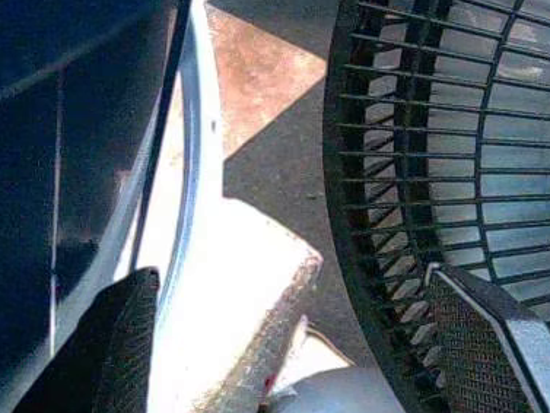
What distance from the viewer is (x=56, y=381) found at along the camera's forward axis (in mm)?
76

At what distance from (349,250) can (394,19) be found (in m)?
0.093

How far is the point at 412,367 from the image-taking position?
231mm

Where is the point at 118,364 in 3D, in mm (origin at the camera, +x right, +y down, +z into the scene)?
(-23, 23, 83)

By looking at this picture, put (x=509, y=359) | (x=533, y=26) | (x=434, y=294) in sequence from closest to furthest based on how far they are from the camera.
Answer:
(x=509, y=359)
(x=434, y=294)
(x=533, y=26)

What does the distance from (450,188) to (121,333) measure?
184 mm

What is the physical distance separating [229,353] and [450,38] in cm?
22.9

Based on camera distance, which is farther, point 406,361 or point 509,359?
point 406,361

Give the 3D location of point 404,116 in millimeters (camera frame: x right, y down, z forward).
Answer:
(51, -36, 239)

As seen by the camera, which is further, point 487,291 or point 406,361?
point 406,361

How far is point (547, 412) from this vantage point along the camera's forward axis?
2.92 inches

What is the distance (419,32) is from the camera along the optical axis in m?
0.225

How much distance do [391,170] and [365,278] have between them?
4.6cm

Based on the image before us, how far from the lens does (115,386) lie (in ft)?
0.261

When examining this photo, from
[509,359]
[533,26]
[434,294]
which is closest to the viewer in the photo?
[509,359]

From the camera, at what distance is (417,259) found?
0.805 ft

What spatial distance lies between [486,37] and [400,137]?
0.159 feet

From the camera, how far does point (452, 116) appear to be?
0.242m

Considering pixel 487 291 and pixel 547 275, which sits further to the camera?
pixel 547 275

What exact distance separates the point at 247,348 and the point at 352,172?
181 mm

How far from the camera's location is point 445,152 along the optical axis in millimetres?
248

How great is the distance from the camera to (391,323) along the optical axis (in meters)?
0.241

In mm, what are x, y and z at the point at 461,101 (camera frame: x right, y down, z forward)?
(74, -42, 241)
